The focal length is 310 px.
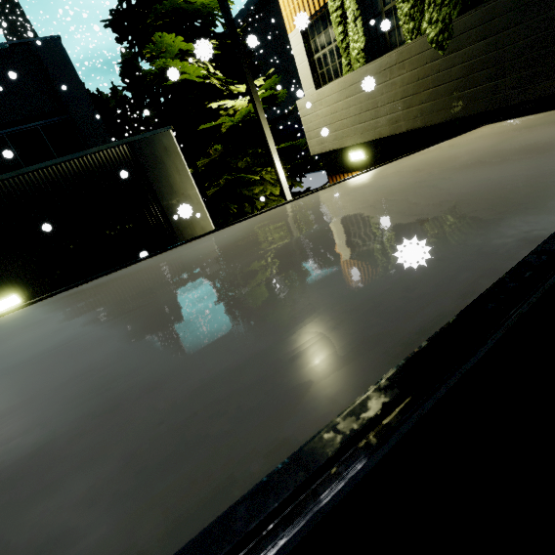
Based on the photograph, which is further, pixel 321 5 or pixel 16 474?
pixel 321 5

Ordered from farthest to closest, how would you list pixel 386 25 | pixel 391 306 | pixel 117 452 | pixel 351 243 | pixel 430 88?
pixel 430 88, pixel 386 25, pixel 351 243, pixel 391 306, pixel 117 452

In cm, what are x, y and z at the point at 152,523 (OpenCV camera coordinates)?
(-22, 44, 57)

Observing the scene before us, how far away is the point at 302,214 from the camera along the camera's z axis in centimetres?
273

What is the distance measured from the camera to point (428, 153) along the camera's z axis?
4.03m

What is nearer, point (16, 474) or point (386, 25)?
point (16, 474)

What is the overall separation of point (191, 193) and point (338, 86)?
436 centimetres

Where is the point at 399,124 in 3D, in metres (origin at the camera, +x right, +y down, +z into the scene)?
(2.61, -3.27, 6.59)

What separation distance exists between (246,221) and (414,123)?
5107mm

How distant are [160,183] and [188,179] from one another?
0.64 metres

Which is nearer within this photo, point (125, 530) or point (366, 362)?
point (125, 530)

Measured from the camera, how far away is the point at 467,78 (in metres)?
5.20

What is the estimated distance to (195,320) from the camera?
4.37 feet

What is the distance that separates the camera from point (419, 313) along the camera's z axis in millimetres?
915

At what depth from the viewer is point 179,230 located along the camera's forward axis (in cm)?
762

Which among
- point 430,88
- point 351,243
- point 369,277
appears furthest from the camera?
point 430,88

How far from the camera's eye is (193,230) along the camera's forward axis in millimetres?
7805

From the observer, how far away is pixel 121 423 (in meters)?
0.86

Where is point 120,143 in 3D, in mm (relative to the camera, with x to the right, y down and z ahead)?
(-3287, -2818, 6651)

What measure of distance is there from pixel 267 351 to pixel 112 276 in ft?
6.94

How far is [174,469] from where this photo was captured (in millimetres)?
667

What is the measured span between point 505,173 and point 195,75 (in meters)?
9.24

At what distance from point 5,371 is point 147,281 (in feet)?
2.87
